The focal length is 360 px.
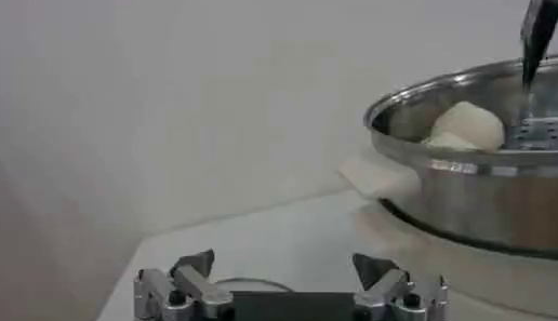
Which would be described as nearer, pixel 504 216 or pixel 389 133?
pixel 504 216

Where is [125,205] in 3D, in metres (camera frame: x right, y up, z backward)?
(-0.318, -0.094, -0.726)

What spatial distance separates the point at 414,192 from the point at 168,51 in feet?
1.681

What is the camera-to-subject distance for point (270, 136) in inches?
26.89

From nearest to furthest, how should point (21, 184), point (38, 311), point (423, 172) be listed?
point (423, 172)
point (21, 184)
point (38, 311)

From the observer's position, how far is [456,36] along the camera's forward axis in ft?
2.063

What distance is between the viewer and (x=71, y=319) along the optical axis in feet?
2.724

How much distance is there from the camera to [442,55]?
640 millimetres

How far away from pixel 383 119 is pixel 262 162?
1.119ft

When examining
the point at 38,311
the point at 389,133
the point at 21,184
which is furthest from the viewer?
the point at 38,311

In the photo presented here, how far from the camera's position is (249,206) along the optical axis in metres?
0.732

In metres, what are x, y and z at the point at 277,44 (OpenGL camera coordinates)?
(-0.003, 0.201, -0.626)

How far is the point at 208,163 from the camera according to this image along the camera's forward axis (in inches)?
27.51

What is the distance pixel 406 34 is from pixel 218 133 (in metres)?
0.376

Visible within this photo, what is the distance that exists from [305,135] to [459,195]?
455 mm

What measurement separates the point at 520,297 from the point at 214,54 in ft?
1.809

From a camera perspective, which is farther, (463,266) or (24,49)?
(24,49)

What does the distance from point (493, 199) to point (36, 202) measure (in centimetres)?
81.2

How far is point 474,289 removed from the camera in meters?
0.266

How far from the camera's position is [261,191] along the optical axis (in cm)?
72.2

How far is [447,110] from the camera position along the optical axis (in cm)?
44.4

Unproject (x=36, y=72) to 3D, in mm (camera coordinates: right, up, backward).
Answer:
(-441, 159, -633)

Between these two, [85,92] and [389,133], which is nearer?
[389,133]
